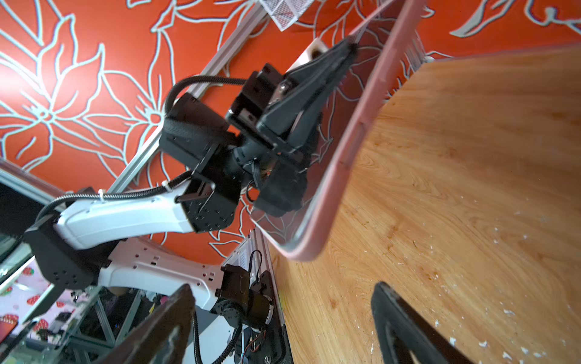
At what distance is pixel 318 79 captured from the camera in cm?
14.4

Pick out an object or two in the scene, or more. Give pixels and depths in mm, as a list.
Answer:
- phone case (351,148): 86 mm

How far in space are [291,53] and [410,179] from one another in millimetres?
443

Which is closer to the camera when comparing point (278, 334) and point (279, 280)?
point (278, 334)

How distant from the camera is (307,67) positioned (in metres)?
0.17

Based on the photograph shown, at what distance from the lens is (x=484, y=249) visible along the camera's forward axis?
0.912 ft

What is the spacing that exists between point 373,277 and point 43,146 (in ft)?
2.74

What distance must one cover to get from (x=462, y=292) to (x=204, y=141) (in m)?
0.37

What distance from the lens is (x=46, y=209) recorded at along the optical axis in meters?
0.28

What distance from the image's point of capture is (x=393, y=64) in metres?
0.09

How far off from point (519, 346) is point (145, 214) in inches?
17.88

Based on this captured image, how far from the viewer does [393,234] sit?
377 millimetres

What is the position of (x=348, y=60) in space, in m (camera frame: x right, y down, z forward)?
(0.043, -0.072, 0.136)

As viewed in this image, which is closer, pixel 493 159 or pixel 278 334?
pixel 493 159

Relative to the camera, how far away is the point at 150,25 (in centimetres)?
48.9

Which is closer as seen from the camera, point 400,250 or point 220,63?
point 400,250

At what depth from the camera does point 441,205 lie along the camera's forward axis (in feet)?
1.14

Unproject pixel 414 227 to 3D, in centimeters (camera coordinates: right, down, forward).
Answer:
(23.1, 8.4, 35.8)
